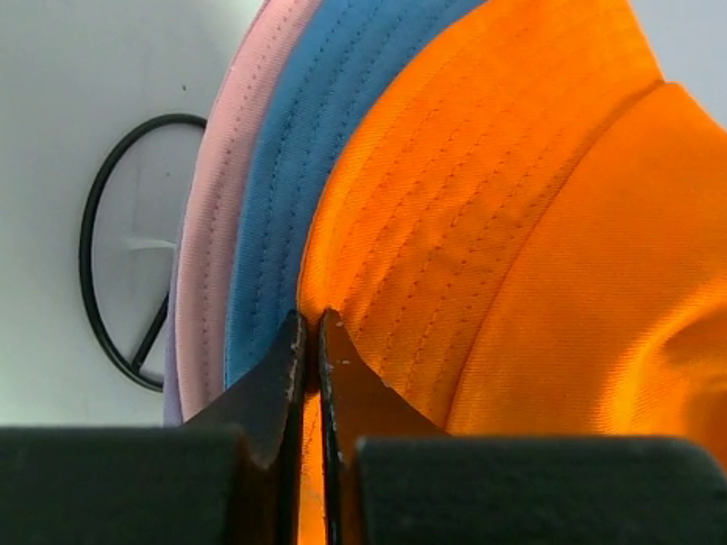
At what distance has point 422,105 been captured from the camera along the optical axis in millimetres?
157

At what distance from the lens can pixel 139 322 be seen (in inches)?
10.95

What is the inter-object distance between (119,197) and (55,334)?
66 millimetres

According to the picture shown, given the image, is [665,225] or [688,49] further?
[688,49]

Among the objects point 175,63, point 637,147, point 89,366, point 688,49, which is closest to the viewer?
point 637,147

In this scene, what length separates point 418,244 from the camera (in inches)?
6.16

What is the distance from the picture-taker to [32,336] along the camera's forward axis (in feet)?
0.744

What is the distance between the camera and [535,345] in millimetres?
152

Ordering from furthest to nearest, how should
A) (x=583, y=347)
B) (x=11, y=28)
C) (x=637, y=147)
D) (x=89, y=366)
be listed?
(x=89, y=366) > (x=11, y=28) > (x=637, y=147) > (x=583, y=347)

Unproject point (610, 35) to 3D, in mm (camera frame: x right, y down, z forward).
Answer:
(72, -70, 181)

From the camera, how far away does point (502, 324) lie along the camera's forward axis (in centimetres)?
15.4

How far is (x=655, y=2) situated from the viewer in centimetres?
84.4

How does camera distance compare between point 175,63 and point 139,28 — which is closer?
point 139,28

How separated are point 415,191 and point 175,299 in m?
0.065

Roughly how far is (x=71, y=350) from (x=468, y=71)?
18.9cm

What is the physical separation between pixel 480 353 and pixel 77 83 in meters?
0.197

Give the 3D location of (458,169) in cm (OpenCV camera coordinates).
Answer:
(2.5, -2.7, 16.0)

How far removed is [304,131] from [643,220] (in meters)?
0.089

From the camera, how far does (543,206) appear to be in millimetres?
164

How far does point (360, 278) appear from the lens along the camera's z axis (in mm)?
151

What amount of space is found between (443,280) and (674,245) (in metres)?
0.057

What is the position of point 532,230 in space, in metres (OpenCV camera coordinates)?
(0.043, -0.011, 0.161)
